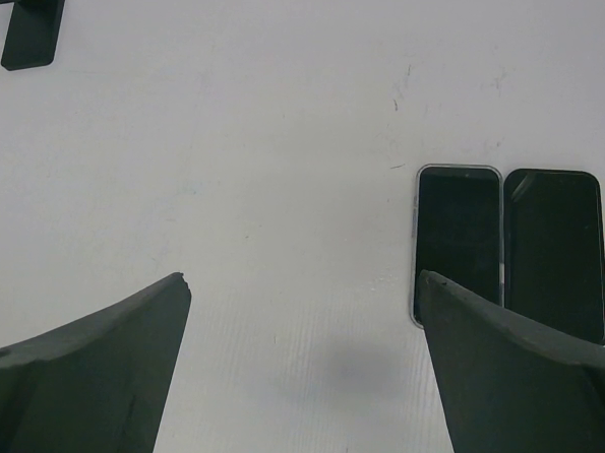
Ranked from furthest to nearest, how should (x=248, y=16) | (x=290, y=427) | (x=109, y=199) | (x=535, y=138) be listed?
(x=248, y=16)
(x=109, y=199)
(x=535, y=138)
(x=290, y=427)

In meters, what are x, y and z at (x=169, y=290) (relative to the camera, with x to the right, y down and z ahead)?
(-0.043, 0.021, 0.129)

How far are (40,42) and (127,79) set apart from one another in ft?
0.480

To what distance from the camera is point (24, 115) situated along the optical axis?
49.3 cm

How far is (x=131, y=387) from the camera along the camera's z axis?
102 mm

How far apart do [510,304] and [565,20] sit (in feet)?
0.978

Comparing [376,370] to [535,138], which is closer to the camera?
[376,370]

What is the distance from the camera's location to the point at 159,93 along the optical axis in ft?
1.521

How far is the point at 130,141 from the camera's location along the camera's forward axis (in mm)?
450

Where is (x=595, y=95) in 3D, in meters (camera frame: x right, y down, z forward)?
(0.275, -0.123, 0.368)

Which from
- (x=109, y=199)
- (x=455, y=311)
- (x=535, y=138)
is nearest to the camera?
(x=455, y=311)

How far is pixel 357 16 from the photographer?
44.7cm

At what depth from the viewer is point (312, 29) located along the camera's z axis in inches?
17.78

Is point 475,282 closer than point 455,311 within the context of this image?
No

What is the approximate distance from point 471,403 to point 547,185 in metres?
0.307

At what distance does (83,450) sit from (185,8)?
53.5 cm

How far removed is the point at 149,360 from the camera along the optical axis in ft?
0.370

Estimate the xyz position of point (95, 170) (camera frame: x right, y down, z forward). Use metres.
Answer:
(-0.233, -0.063, 0.447)

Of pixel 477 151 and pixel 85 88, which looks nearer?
pixel 477 151

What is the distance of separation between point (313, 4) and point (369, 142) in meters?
0.195

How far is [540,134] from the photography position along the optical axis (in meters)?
0.366

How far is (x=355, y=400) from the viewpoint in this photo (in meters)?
0.326

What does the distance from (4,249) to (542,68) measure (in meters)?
0.595
